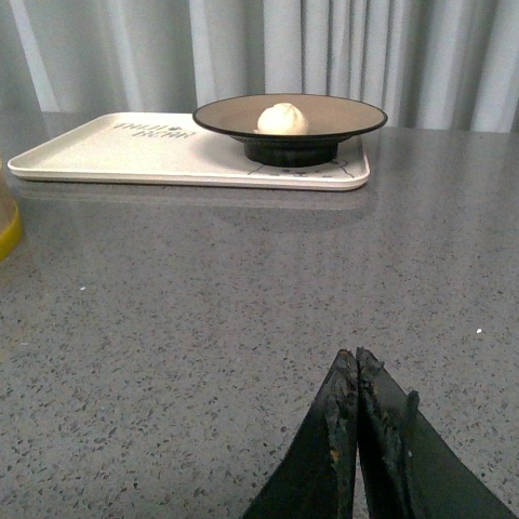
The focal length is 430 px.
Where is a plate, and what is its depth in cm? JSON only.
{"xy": [335, 119], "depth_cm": 55.8}
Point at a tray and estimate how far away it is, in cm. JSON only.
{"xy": [133, 148], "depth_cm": 54.5}
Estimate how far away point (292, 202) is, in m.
0.412
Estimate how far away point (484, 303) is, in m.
0.277
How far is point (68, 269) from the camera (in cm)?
30.2
